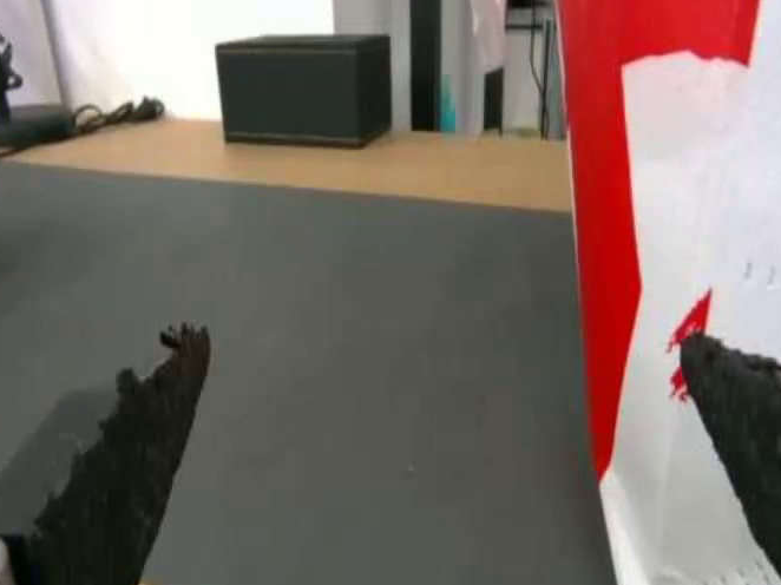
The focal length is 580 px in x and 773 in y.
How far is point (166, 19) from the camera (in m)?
0.909
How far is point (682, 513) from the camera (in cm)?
17.7
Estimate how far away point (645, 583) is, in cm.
19.0
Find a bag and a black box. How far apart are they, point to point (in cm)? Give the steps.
Bag: pixel (766, 72), depth ≈ 13.6 cm
Black box: pixel (294, 90), depth ≈ 73.0 cm
Difference in the image plane ≈ 29.6 cm
Depth difference = 73.0 - 13.6 = 59.4 cm
Straight-line distance = sqrt(difference in the image plane^2 + depth difference^2) = sqrt(29.6^2 + 59.4^2) = 66.4 cm
